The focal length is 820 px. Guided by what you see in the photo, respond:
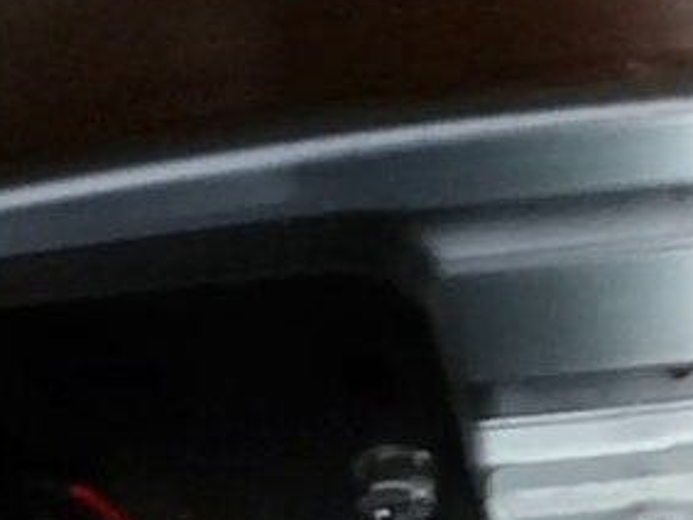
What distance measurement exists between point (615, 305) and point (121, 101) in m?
0.067

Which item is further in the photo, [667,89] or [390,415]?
[390,415]

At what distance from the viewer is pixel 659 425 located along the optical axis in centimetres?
11.4

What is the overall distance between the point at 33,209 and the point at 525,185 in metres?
0.064

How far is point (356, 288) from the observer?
0.097 m

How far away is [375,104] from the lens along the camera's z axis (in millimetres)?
92

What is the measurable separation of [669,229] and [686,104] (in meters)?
0.017

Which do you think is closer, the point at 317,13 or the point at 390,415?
the point at 317,13

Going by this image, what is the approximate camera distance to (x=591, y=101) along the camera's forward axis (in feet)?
0.283

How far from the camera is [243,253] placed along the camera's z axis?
100 mm

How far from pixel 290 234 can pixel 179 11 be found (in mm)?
29

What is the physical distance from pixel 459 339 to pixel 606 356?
0.067ft

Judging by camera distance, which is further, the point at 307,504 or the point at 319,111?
the point at 307,504

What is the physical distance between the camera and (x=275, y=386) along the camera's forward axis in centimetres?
10.9

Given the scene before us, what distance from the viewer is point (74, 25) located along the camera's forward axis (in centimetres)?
9.2

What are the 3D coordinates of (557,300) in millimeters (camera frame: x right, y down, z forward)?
(27, 5, 103)

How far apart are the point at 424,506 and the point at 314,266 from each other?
0.152 ft

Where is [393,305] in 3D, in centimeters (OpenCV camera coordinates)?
(0.6, 0.5, 9.8)

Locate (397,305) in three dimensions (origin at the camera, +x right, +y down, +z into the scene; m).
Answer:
(0.006, 0.005, 0.098)

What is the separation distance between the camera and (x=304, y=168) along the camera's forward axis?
9.6cm

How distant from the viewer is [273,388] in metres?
0.109
